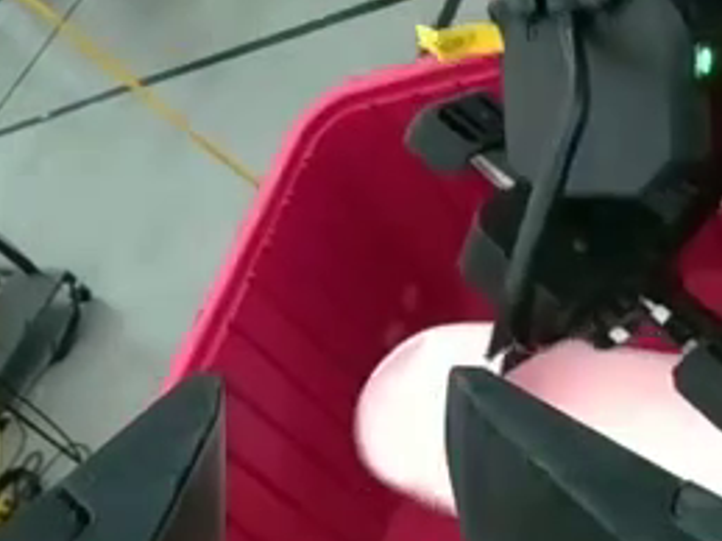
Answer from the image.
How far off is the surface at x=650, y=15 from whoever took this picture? around 0.27 meters
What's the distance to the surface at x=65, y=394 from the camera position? around 2.95 meters
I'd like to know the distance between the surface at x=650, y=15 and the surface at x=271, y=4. around 4.01 meters
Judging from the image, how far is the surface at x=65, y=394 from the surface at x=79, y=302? around 0.42 meters
